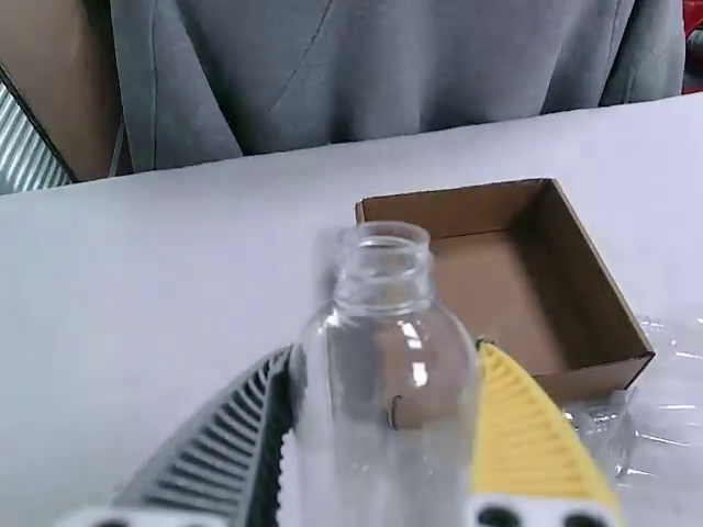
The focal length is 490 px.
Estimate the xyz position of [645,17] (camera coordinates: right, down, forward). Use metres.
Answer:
(0.266, -0.226, 0.450)

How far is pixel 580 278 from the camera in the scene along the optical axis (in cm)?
32.8

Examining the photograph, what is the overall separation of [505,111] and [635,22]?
0.447 ft

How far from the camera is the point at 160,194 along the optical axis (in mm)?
444

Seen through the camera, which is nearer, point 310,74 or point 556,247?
point 556,247

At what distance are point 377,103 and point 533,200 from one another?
169 mm

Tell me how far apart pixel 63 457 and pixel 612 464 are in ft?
1.09

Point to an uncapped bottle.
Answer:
(385,373)

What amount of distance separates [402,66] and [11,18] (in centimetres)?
57.6

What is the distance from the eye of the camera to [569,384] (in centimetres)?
28.6

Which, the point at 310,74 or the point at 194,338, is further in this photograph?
the point at 310,74

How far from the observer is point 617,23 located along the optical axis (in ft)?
1.48

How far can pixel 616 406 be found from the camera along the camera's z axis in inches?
12.26

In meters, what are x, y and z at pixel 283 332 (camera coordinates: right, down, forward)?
(-0.049, 0.048, 0.354)

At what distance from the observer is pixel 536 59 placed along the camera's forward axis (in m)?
0.45

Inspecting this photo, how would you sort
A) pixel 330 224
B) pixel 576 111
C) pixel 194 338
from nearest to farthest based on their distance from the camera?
pixel 194 338
pixel 330 224
pixel 576 111

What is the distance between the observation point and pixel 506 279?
0.37 metres

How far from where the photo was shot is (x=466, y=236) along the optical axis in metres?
0.39
